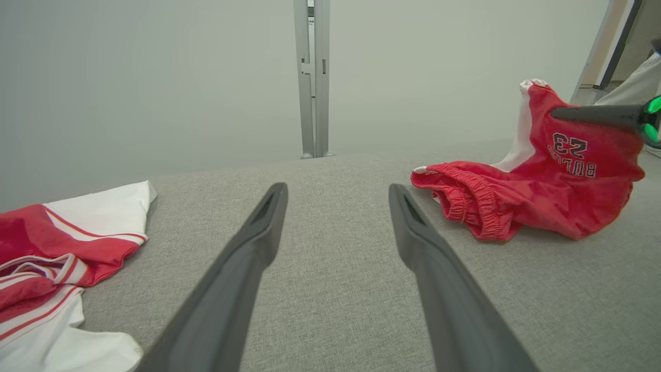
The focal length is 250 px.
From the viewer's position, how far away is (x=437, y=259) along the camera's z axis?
0.239 ft

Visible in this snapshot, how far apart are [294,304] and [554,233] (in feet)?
0.966

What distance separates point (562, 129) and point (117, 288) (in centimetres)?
48.3

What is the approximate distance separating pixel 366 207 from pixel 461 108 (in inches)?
27.07

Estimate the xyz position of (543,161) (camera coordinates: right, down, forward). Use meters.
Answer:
(0.267, -0.020, 0.312)

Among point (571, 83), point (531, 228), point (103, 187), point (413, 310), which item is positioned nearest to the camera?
point (413, 310)

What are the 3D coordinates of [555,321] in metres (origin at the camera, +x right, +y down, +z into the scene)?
(0.182, 0.117, 0.196)

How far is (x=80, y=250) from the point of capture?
0.220 meters

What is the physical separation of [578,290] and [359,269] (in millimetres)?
201

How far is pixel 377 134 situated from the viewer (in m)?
0.793

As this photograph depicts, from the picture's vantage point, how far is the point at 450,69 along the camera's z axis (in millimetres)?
745

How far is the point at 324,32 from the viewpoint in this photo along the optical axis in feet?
2.037

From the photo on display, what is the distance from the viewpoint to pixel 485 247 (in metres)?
0.258

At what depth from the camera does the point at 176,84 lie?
603mm

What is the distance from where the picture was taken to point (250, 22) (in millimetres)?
578

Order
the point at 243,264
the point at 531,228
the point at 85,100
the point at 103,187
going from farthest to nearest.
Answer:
the point at 85,100 > the point at 103,187 > the point at 531,228 > the point at 243,264

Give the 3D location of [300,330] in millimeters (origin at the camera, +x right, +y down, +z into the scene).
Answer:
(-23, 115, 188)

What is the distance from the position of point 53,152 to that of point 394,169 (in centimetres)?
82.5

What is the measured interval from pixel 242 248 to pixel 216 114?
0.674 m

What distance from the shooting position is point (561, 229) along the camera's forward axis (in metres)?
0.257

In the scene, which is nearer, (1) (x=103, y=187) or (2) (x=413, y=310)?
(2) (x=413, y=310)

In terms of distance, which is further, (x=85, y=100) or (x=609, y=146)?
(x=85, y=100)

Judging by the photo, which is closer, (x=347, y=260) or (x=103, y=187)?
(x=347, y=260)
